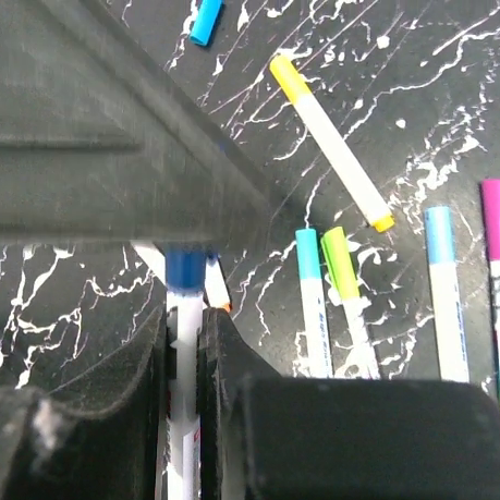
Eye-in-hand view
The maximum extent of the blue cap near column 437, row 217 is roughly 2.9 cm.
